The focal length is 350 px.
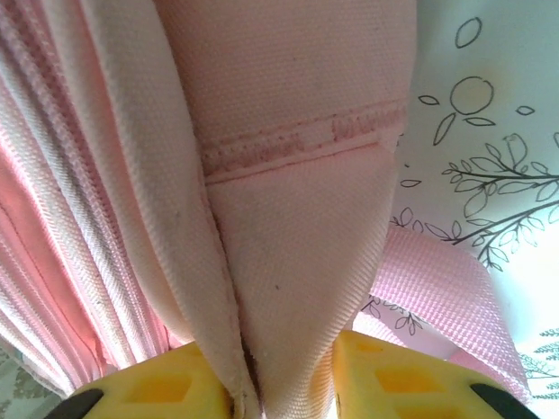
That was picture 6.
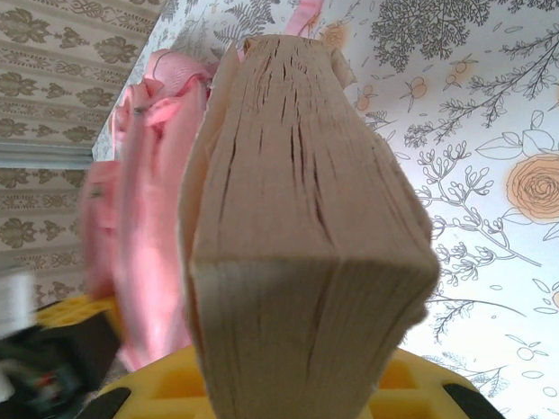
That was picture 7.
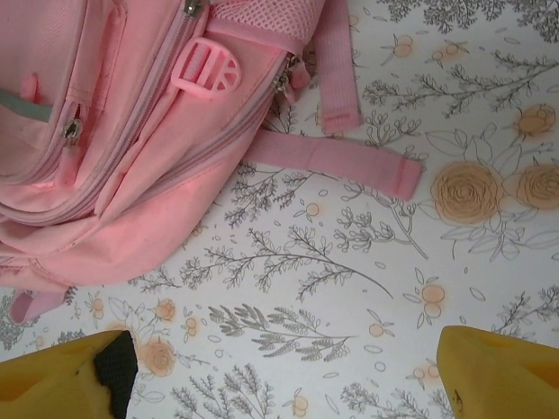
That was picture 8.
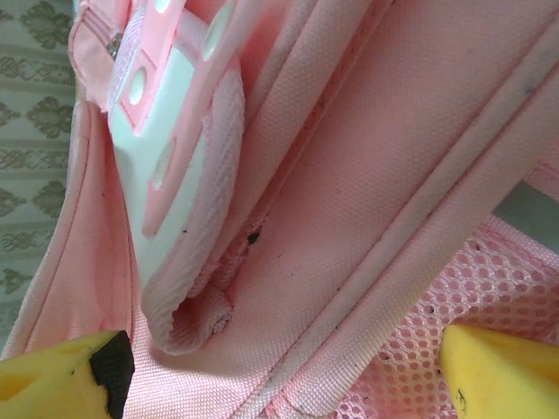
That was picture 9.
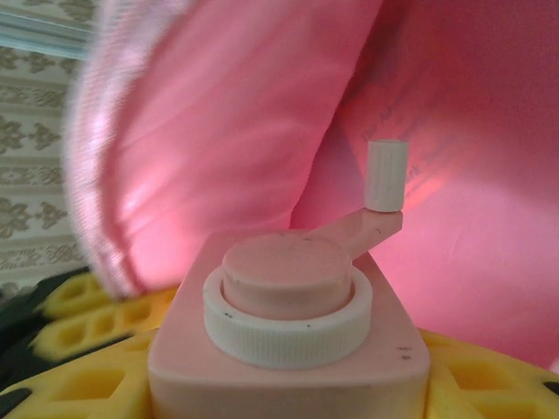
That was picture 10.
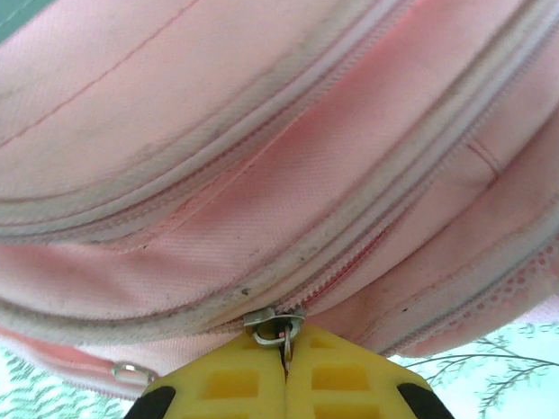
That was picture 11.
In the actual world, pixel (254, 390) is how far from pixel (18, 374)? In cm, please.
17.5 cm
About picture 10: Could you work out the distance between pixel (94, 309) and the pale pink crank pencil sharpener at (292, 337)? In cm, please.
11.9 cm
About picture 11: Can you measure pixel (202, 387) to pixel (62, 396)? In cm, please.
15.5 cm
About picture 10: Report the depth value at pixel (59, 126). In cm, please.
63.9 cm
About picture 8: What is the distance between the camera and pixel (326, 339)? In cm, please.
23.5 cm
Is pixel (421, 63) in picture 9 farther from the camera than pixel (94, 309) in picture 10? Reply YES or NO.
NO
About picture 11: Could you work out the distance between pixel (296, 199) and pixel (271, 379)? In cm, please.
4.0 cm
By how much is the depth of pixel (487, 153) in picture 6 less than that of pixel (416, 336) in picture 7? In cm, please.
17.8 cm
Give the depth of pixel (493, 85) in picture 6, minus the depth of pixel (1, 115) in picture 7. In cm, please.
-61.1 cm
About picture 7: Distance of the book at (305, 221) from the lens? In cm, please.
4.6 cm
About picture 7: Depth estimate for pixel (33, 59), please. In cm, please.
59.4 cm
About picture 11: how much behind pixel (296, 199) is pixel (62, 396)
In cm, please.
8.6 cm
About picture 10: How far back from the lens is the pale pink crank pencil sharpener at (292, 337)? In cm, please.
5.8 cm
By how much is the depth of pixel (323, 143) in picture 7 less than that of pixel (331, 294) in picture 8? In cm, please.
17.5 cm
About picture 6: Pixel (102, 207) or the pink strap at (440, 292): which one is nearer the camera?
Pixel (102, 207)
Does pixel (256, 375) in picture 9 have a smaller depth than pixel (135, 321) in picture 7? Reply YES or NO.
YES
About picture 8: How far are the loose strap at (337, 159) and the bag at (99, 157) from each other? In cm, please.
15.3 cm
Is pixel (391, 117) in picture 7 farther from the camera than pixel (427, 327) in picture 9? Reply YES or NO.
YES
